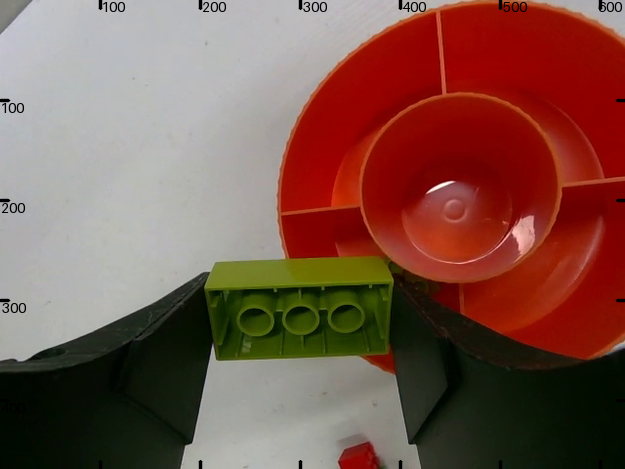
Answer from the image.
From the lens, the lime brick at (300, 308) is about 0.14 m away.
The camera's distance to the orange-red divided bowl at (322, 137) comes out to 0.19 m.
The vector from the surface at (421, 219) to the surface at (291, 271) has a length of 0.10 m.
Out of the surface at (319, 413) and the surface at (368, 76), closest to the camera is the surface at (368, 76).
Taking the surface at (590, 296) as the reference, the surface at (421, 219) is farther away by 0.05 m.
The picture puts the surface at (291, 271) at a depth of 0.14 m.
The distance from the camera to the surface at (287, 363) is 0.27 m.
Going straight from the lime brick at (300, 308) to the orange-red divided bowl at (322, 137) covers 0.09 m.
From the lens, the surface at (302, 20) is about 0.27 m away.
